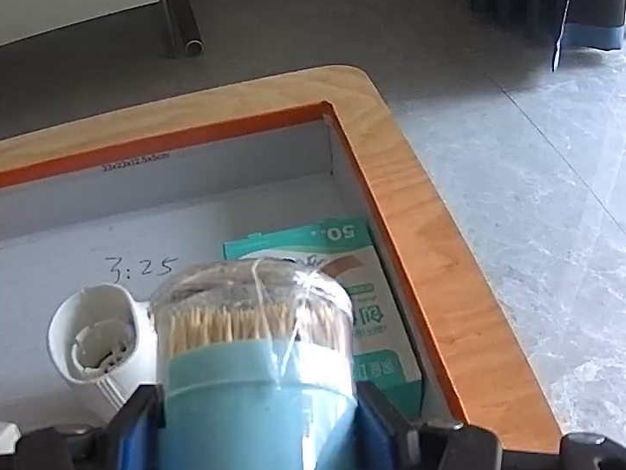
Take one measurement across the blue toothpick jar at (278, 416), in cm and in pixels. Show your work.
Physical size ≈ 3.5 cm
Endpoints: (164, 421), (355, 414)
Size in the image = √((355 - 164)² + (421 - 414)²) = 191 px
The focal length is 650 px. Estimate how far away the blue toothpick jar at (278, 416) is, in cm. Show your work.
Distance = focal length × physical size / size in the image = 650 × 3.5 / 191 = 11.9 cm
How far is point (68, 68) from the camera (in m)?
1.407
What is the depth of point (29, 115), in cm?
128.0
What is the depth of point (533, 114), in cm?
101.6
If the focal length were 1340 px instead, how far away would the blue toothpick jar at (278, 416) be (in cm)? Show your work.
Distance = focal length × physical size / size in the image = 1340 × 3.5 / 191 = 24.6 cm
